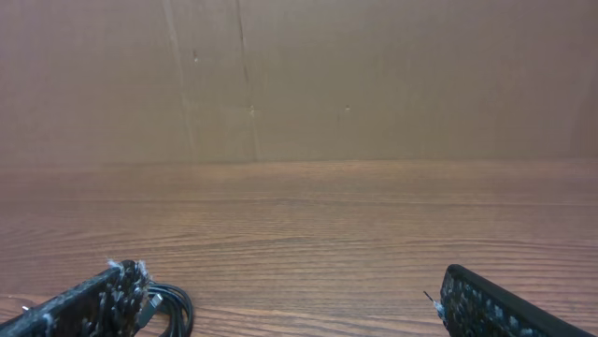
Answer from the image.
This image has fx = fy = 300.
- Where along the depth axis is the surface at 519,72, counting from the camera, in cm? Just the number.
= 52.3
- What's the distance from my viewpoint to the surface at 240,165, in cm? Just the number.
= 65.3
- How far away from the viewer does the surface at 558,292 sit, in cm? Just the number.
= 30.2
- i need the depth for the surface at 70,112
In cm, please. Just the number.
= 67.5
